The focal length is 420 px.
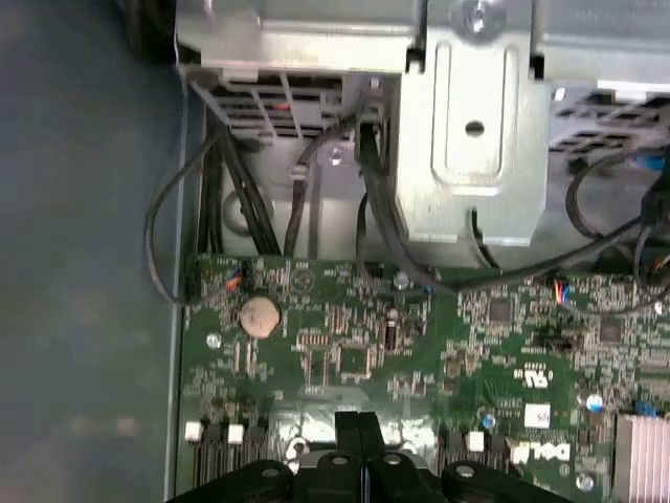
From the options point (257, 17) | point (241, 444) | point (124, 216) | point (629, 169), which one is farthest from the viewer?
point (629, 169)

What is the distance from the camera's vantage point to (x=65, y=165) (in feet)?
0.382

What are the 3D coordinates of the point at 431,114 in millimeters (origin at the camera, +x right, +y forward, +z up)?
(31, 131, 45)

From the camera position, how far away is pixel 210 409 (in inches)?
8.38

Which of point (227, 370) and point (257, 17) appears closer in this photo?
point (257, 17)

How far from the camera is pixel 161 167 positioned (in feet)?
0.598

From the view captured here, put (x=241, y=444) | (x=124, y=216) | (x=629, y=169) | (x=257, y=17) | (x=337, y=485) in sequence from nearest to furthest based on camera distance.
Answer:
(x=337, y=485) < (x=257, y=17) < (x=124, y=216) < (x=241, y=444) < (x=629, y=169)

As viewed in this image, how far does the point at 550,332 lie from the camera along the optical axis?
0.213m

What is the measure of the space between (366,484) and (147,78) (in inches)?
6.50

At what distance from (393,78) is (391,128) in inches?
0.64

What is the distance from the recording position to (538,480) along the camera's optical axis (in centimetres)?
21.3

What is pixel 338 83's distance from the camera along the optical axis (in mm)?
146

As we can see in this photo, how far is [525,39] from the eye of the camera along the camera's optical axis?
0.429ft

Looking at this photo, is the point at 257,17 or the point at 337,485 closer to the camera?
the point at 337,485

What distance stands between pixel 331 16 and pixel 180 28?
49 millimetres

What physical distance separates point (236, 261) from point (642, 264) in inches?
8.17

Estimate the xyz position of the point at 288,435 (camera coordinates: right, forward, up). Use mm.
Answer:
(-23, 213, -92)

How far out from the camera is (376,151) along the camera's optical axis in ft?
0.484

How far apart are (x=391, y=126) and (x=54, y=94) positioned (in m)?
0.101

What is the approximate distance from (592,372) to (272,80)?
0.209 metres

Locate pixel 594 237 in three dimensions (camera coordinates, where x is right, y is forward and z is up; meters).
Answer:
(0.127, 0.200, 0.009)

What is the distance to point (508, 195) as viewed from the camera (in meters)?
0.131

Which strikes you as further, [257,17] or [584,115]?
[584,115]
